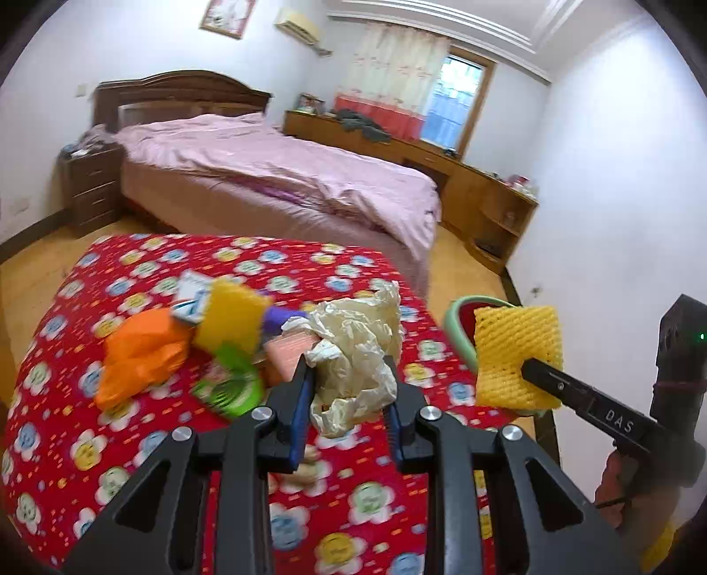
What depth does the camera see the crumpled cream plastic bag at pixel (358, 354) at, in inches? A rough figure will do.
It's 4 inches away.

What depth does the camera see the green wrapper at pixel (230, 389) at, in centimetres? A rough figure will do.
Somewhere near 21 centimetres.

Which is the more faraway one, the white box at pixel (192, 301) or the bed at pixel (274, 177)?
The bed is more distant.

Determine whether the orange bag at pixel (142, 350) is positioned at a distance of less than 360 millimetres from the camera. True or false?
True.

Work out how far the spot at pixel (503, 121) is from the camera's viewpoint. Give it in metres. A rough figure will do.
That's 2.48 metres.

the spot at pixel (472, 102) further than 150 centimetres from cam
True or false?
True.

